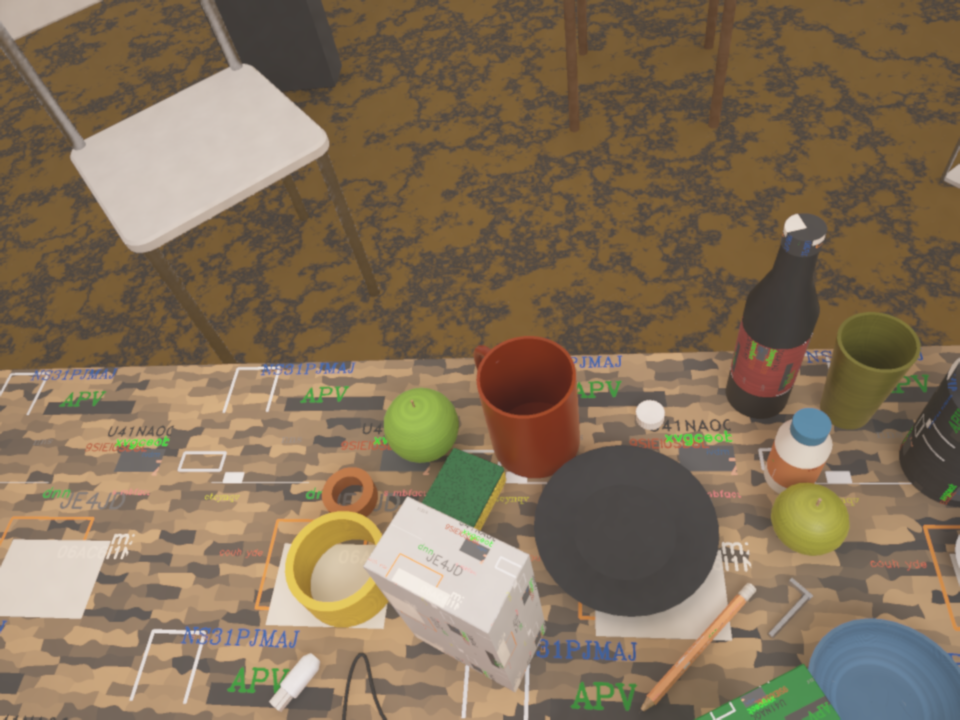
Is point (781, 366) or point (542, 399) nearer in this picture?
point (781, 366)

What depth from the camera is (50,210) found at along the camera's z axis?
220.5cm

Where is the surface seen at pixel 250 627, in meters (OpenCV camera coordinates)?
(-0.211, 0.246, 0.669)

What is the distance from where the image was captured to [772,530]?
0.65m

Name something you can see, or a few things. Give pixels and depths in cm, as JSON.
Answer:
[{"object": "cap", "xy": [650, 415], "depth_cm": 72.7}, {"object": "plate", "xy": [626, 530], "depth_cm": 66.9}]

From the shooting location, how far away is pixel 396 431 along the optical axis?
2.301ft

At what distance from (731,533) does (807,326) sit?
0.20 metres

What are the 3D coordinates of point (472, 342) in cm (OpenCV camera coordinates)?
(-1.7, -4.0, 167.9)

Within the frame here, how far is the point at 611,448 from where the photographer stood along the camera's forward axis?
70.6cm

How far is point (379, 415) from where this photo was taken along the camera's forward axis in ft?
2.58

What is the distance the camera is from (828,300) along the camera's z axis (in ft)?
5.27

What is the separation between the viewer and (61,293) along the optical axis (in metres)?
1.98

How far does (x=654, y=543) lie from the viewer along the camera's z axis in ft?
2.16

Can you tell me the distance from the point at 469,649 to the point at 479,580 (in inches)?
3.80

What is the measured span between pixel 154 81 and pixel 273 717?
99.31 inches

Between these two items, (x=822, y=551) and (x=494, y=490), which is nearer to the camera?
(x=822, y=551)

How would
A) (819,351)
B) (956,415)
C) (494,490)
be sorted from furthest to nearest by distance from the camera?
(819,351)
(494,490)
(956,415)

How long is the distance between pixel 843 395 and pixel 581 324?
1016 millimetres
